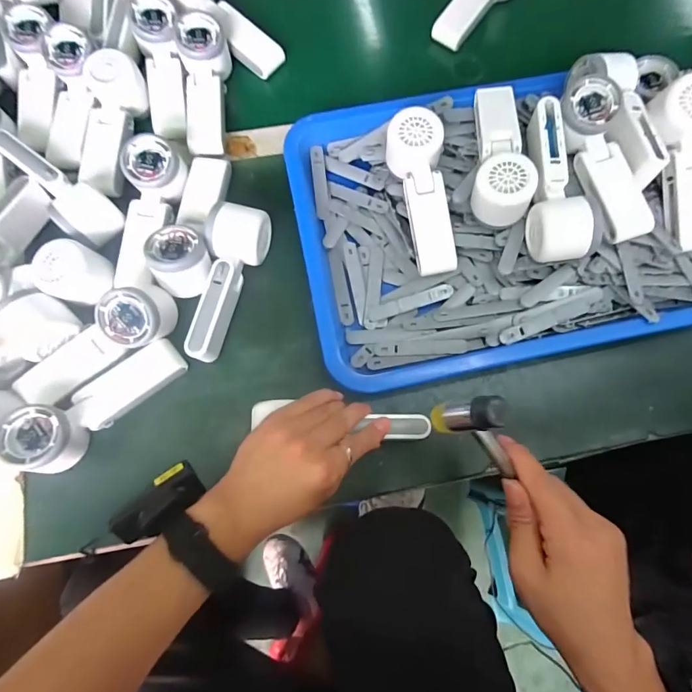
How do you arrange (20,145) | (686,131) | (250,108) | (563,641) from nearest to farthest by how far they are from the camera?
(563,641) < (686,131) < (20,145) < (250,108)

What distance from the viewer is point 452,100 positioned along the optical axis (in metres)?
0.47

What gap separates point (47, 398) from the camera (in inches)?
16.74

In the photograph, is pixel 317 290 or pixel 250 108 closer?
pixel 317 290

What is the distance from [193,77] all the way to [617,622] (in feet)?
2.23

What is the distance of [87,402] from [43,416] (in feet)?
0.12

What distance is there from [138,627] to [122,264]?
343mm

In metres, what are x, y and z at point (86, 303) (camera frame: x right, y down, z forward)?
(-0.261, -0.043, 0.428)

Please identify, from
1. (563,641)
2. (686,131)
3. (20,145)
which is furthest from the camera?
(20,145)

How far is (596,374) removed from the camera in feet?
1.41

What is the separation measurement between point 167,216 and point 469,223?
0.33 metres

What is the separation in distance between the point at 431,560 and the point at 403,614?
0.05m

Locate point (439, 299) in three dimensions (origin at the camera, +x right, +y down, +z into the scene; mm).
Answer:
(101, -50, 439)

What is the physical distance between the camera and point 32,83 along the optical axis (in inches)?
20.65

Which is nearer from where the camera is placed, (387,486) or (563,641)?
(563,641)

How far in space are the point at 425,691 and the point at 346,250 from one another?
418mm

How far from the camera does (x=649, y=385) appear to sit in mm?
428

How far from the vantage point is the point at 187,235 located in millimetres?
431

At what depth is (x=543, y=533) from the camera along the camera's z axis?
276 millimetres

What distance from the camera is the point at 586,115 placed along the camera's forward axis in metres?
0.41

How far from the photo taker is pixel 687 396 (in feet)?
1.38

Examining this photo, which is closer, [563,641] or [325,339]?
[563,641]

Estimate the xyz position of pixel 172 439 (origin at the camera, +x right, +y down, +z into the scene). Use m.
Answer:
(-0.189, 0.102, 0.458)
